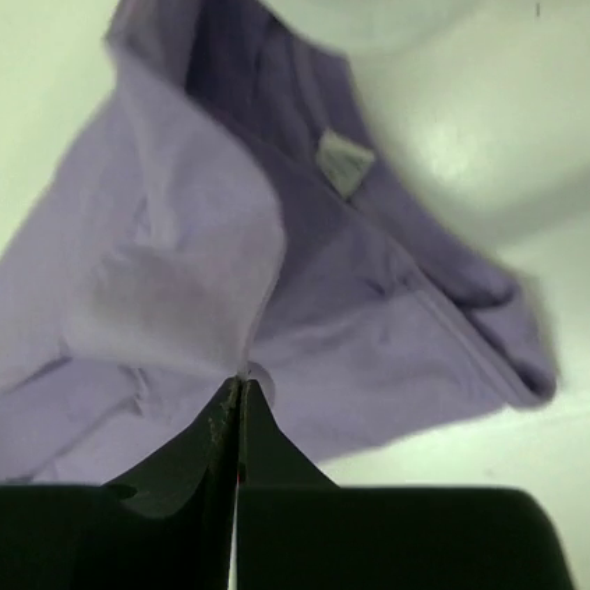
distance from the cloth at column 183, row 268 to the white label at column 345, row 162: 11.2 cm
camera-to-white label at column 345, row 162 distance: 25.4 cm
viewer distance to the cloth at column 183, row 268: 31.5 cm
